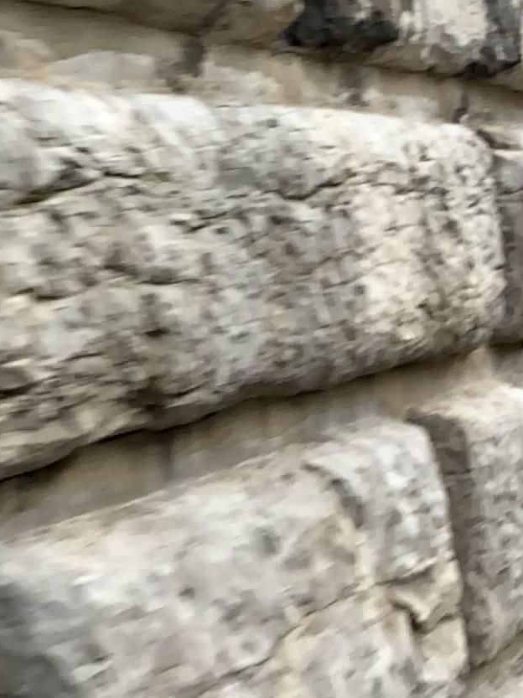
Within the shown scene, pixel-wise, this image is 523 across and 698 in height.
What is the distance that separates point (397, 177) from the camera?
5.78ft

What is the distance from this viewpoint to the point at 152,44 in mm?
1456

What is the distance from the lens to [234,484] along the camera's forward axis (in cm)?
142

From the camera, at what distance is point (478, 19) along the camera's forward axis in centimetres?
216

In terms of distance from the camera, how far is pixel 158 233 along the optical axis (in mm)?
1264

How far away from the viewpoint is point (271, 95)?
1.64 meters

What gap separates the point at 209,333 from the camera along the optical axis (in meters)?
1.33

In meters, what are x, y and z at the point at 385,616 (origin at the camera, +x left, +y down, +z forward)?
(-0.15, 0.32, 1.62)

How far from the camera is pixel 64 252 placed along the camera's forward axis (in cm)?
113

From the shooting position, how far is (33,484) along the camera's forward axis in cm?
124
